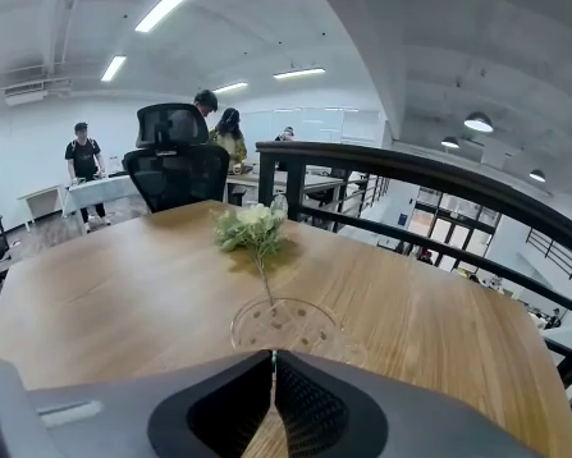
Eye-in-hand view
Input: closer one? the spot at pixel (200,248) / the spot at pixel (233,138)
Output: the spot at pixel (200,248)
Input: Less than 200 cm between the lens and the spot at pixel (369,227)? (Y/N)
Output: Y
Input: From where the camera stands, is the spot at pixel (347,374) or the spot at pixel (361,94) closer?
Output: the spot at pixel (347,374)
Input: I want to know how far the spot at pixel (440,384) is from the spot at pixel (361,94).
Output: 539.4 cm
Input: What's the camera depth reading for the spot at pixel (440,384)?
Output: 15.2 cm
